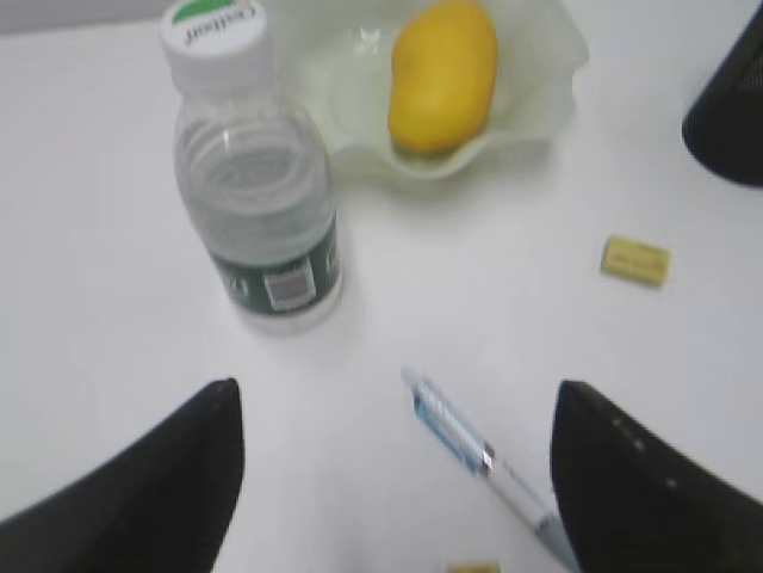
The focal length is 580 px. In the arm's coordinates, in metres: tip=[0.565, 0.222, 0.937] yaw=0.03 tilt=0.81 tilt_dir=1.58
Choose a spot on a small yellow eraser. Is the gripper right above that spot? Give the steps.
Small yellow eraser: at (645, 263)
Where the gripper would land: (376, 488)
Gap right in the image ≈ 0.143 m
Gap up in the image ≈ 0.116 m
Image right, in the arm's axes = (cos(yaw), sin(yaw)) = (cos(0.03), sin(0.03)) = (1.000, 0.030)
Image up, in the arm's axes = (-sin(yaw), cos(yaw)) = (-0.030, 1.000)
Move = gap right * image right + gap up * image up = 0.143 * (1.000, 0.030) + 0.116 * (-0.030, 1.000) = (0.140, 0.120) m
New position = tip + move = (0.565, 0.222) + (0.140, 0.120) = (0.705, 0.342) m
Distance to move = sqrt(0.140^2 + 0.120^2) = 0.184 m
Lined up (within 0.02 m)? 0.184 >= 0.02, so no
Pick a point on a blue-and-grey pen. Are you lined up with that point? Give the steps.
Blue-and-grey pen: at (433, 406)
Where the gripper would land: (376, 488)
Gap right in the image ≈ 0.026 m
Gap up in the image ≈ 0.036 m
Image right, in the arm's axes = (cos(yaw), sin(yaw)) = (cos(0.03), sin(0.03)) = (1.000, 0.030)
Image up, in the arm's axes = (-sin(yaw), cos(yaw)) = (-0.030, 1.000)
Move = gap right * image right + gap up * image up = 0.026 * (1.000, 0.030) + 0.036 * (-0.030, 1.000) = (0.025, 0.037) m
New position = tip + move = (0.565, 0.222) + (0.025, 0.037) = (0.590, 0.259) m
Distance to move = sqrt(0.025^2 + 0.037^2) = 0.045 m
Lined up (within 0.02 m)? 0.045 >= 0.02, so no
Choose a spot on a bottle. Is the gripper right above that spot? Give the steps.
Bottle: at (250, 154)
Where the gripper would land: (376, 488)
Gap right in the image ≈ -0.049 m
Gap up in the image ≈ 0.101 m
Image right, in the arm's axes = (cos(yaw), sin(yaw)) = (cos(0.03), sin(0.03)) = (1.000, 0.030)
Image up, in the arm's axes = (-sin(yaw), cos(yaw)) = (-0.030, 1.000)
Move = gap right * image right + gap up * image up = -0.049 * (1.000, 0.030) + 0.101 * (-0.030, 1.000) = (-0.052, 0.100) m
New position = tip + move = (0.565, 0.222) + (-0.052, 0.100) = (0.513, 0.322) m
Distance to move = sqrt((-0.052)^2 + 0.100^2) = 0.113 m
Lined up (within 0.02 m)? 0.113 >= 0.02, so no
